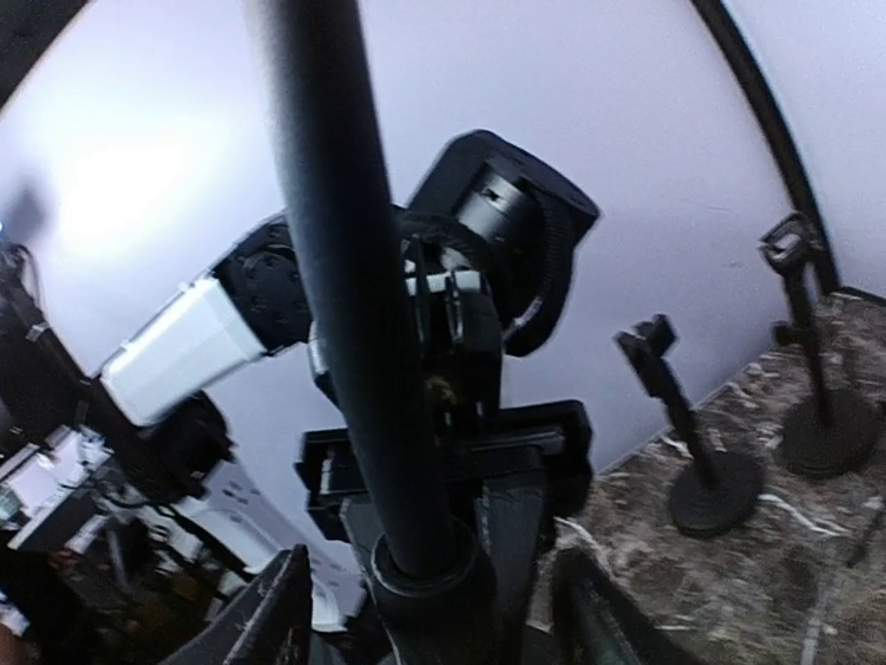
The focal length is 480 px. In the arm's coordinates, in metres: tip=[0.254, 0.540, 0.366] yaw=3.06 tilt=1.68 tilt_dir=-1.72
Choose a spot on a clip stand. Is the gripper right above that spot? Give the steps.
Clip stand: at (715, 492)
Spot straight below the gripper: (506, 644)
Error right in the image ≈ 0.132 m
Error up in the image ≈ 0.269 m
Image right, in the arm's axes = (cos(yaw), sin(yaw)) = (cos(3.06), sin(3.06)) = (-0.997, 0.082)
Image up, in the arm's axes = (-sin(yaw), cos(yaw)) = (-0.082, -0.997)
Move = error right × image right + error up × image up = 0.132 × (-0.997, 0.082) + 0.269 × (-0.082, -0.997) = (-0.154, -0.257) m
Goal = tip + move = (0.254, 0.540) + (-0.154, -0.257) = (0.100, 0.283) m
Length of the move = √((-0.154)² + (-0.257)²) = 0.300 m
Lined up (within 0.02 m)? 0.300 ≥ 0.02, so no
